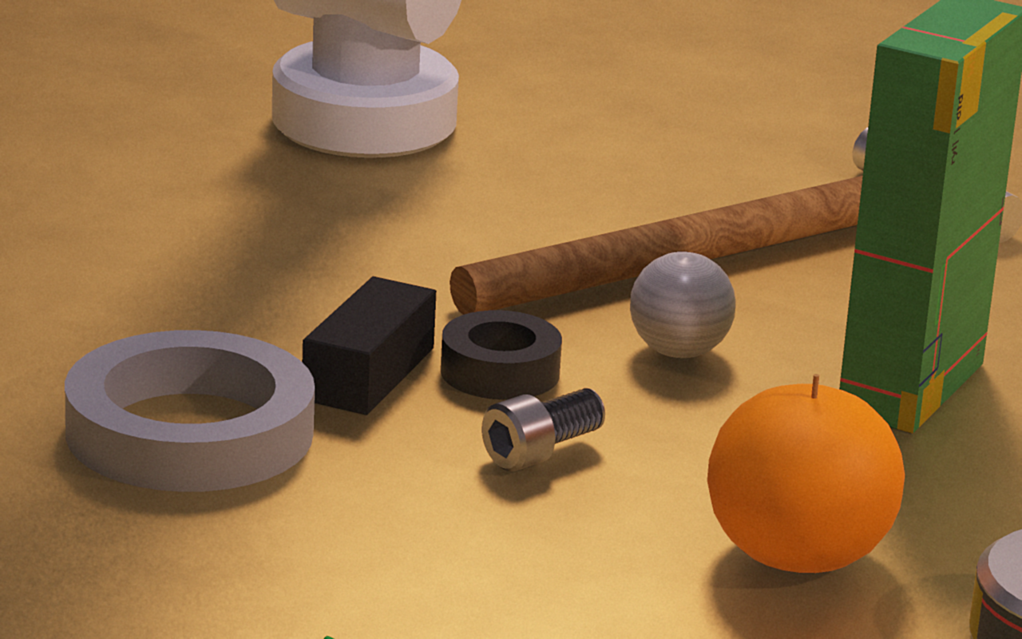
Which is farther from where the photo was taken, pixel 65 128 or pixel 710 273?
pixel 65 128

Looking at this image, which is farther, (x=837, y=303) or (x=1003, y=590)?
(x=837, y=303)

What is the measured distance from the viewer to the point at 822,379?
144.1 centimetres

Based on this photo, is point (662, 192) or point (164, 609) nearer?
point (164, 609)

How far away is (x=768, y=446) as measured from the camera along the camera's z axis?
48.72 inches

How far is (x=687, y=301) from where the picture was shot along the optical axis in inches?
56.00

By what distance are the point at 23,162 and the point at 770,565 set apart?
0.55 m

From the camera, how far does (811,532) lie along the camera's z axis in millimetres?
1235

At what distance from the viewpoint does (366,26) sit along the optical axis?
164.4 centimetres

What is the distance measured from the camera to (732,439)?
4.106 ft

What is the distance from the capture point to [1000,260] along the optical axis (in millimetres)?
1577

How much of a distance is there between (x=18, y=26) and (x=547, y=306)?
0.47 metres

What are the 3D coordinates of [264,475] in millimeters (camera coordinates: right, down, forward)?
(-107, 68, 1322)

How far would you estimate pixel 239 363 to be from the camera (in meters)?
1.38

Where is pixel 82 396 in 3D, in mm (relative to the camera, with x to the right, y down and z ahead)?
(-188, 34, 1333)

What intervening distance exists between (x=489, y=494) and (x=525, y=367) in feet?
0.31

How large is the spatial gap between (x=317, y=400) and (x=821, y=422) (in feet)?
0.86
